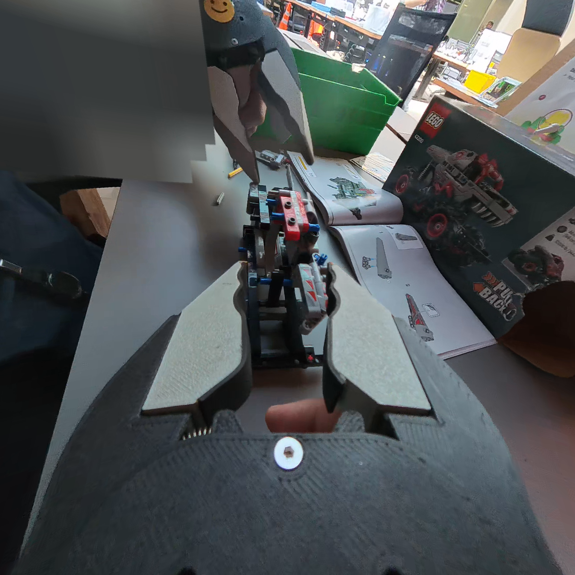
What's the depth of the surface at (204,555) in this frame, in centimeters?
3.8 centimeters
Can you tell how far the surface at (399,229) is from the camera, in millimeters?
329 millimeters
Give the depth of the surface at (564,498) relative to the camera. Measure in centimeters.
17.8 centimeters
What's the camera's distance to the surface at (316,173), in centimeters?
39.2 centimeters
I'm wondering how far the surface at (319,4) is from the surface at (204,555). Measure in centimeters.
560.4 centimeters
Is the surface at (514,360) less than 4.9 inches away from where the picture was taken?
No
